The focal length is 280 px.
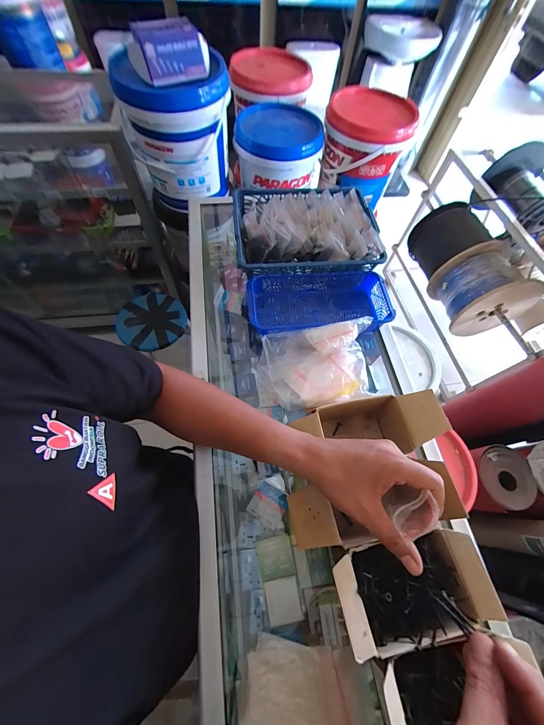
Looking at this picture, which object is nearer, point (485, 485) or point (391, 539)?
point (391, 539)

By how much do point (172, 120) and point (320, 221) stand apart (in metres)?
0.483

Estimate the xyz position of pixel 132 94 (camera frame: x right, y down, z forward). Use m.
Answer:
(-0.350, -0.669, 0.694)

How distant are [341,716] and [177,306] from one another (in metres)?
1.314

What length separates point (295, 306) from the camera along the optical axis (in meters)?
0.615

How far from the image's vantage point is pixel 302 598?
1.521 feet

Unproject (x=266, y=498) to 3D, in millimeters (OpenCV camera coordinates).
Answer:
(-10, 251, 511)

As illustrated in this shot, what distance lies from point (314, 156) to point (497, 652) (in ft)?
3.780

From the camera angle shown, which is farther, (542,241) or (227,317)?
(542,241)

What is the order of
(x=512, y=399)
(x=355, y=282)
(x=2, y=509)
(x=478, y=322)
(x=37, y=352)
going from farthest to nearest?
(x=478, y=322) > (x=512, y=399) > (x=355, y=282) > (x=37, y=352) > (x=2, y=509)

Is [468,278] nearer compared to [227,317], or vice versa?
[227,317]

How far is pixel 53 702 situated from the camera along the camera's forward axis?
0.541 ft

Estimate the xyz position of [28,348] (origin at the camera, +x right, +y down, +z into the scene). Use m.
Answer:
(-0.203, -0.011, 0.230)

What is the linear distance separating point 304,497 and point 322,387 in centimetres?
17.7

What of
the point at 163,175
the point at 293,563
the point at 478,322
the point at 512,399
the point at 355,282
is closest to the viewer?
the point at 293,563

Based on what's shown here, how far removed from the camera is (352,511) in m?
0.271

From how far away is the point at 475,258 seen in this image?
3.925ft

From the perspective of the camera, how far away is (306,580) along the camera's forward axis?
47.4 cm

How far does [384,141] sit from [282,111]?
38.4 centimetres

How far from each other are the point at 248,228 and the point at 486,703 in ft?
2.141

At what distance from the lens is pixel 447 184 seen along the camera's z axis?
142.5 cm

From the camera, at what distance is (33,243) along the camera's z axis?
1.285 m

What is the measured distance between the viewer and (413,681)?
0.895 ft
